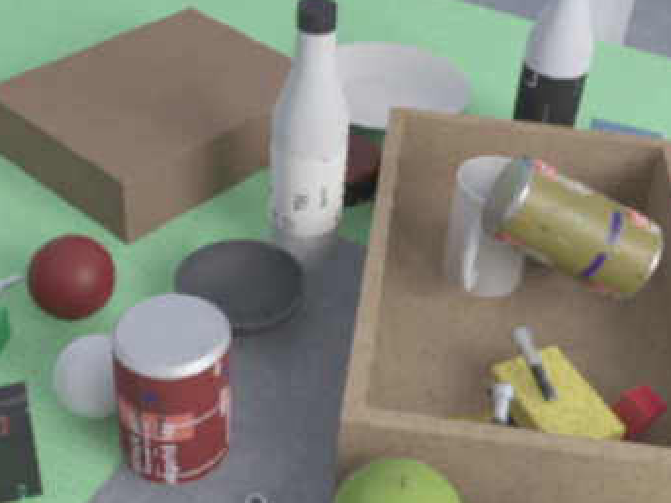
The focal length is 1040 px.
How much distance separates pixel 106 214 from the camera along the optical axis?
2.915 feet

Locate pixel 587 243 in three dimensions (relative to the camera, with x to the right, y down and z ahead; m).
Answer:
(0.181, -0.006, 0.747)

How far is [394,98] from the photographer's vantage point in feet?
3.594

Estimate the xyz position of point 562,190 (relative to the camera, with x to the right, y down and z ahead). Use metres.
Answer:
(0.163, -0.044, 0.745)

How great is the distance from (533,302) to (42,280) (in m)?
0.389

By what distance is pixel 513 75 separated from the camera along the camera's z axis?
1.159 meters

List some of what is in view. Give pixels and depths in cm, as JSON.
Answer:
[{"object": "can", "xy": [173, 388], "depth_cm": 63.9}, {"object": "plate", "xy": [396, 81], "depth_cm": 112.4}, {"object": "bowl", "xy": [245, 282], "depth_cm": 85.5}]

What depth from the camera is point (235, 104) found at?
37.39 inches

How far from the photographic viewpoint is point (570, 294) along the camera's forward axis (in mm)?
872

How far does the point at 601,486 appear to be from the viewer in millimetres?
664

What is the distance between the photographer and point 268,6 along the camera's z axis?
1.249m

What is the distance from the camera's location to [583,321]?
847 millimetres

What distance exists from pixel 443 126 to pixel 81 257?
34.8cm
